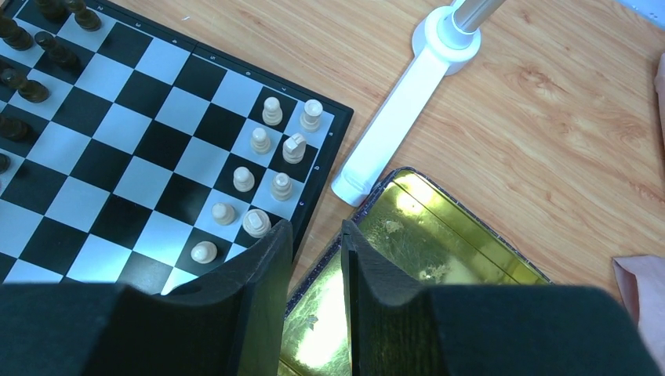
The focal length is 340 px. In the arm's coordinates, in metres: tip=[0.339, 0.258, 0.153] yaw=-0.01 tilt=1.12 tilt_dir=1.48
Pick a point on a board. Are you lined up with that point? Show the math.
Board: at (116, 179)
Spot straight below the gripper: (297, 248)
Offset right in the picture ≈ -0.134 m
Offset up in the picture ≈ 0.047 m
Picture right, in the arm's axes = (cos(yaw), sin(yaw)) = (cos(-0.01), sin(-0.01)) = (1.000, -0.010)
Picture up, in the arm's axes = (-sin(yaw), cos(yaw)) = (0.010, 1.000)
Move = offset right · picture right + offset up · picture up = -0.134 · (1.000, -0.010) + 0.047 · (0.010, 1.000) = (-0.134, 0.048) m
Target = tip + move = (0.339, 0.258) + (-0.134, 0.048) = (0.205, 0.306) m
Length of the move = √((-0.134)² + 0.048²) = 0.142 m
Lined up (within 0.02 m)? 0.142 ≥ 0.02, so no
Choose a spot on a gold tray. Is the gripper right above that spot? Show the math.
Gold tray: at (414, 222)
Spot straight below the gripper: (297, 248)
Offset right in the picture ≈ 0.100 m
Offset up in the picture ≈ 0.024 m
Picture right, in the arm's axes = (cos(yaw), sin(yaw)) = (cos(-0.01), sin(-0.01)) = (1.000, -0.010)
Picture up, in the arm's axes = (-sin(yaw), cos(yaw)) = (0.010, 1.000)
Move = offset right · picture right + offset up · picture up = 0.100 · (1.000, -0.010) + 0.024 · (0.010, 1.000) = (0.100, 0.023) m
Target = tip + move = (0.339, 0.258) + (0.100, 0.023) = (0.439, 0.281) m
Length of the move = √(0.100² + 0.023²) = 0.103 m
Lined up (within 0.02 m)? 0.103 ≥ 0.02, so no
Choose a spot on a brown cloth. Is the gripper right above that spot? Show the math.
Brown cloth: at (638, 269)
Spot straight below the gripper: (297, 248)
Offset right in the picture ≈ 0.310 m
Offset up in the picture ≈ -0.014 m
Picture right, in the arm's axes = (cos(yaw), sin(yaw)) = (cos(-0.01), sin(-0.01)) = (1.000, -0.010)
Picture up, in the arm's axes = (-sin(yaw), cos(yaw)) = (0.010, 1.000)
Move = offset right · picture right + offset up · picture up = 0.310 · (1.000, -0.010) + (-0.014) · (0.010, 1.000) = (0.310, -0.017) m
Target = tip + move = (0.339, 0.258) + (0.310, -0.017) = (0.649, 0.241) m
Length of the move = √(0.310² + (-0.017)²) = 0.310 m
Lined up (within 0.02 m)? 0.310 ≥ 0.02, so no
